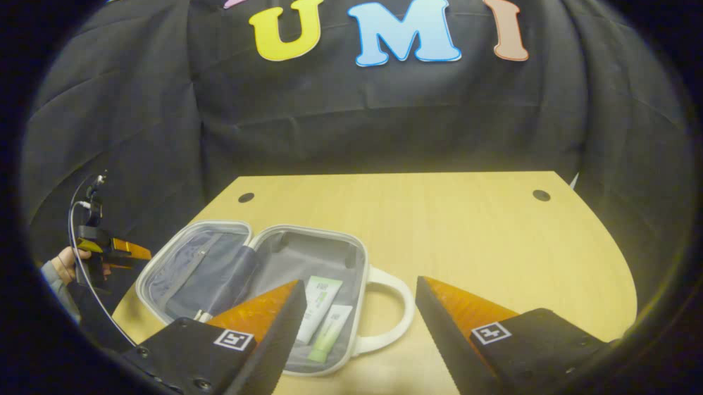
From the camera's viewpoint, the closer of the point at (414, 40) and the point at (310, 122) is the point at (414, 40).
Looking through the camera, the point at (377, 139) is about 28.7 inches away.
The depth at the point at (384, 328) is 10.3 inches.
distance from the point at (384, 328) to the point at (300, 103) is roughly 30.5 inches
The point at (310, 122) and the point at (356, 91) are 8.0 inches apart.
